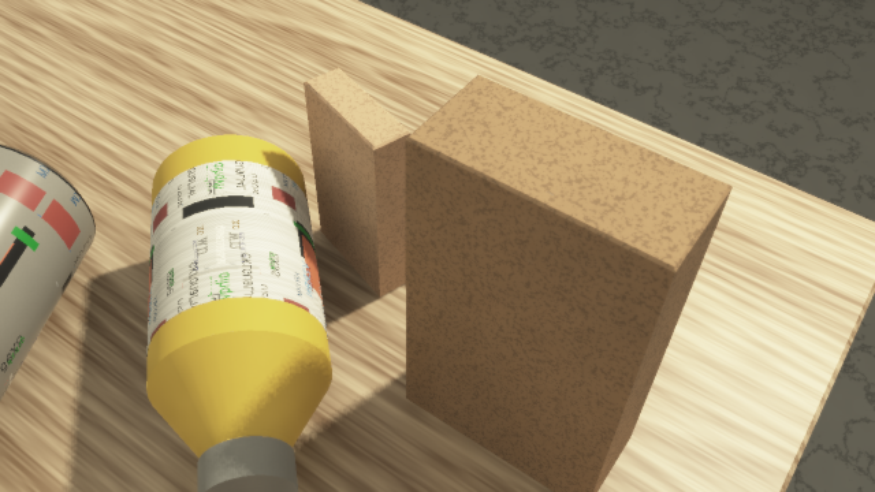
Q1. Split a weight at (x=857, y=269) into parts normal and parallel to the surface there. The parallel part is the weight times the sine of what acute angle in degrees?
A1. 0

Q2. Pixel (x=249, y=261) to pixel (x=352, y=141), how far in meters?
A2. 0.06

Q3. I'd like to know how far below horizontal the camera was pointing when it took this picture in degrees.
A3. 48

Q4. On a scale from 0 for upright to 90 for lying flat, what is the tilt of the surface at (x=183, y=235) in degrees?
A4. 64

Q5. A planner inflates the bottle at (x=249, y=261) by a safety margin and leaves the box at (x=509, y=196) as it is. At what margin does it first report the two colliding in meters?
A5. 0.03

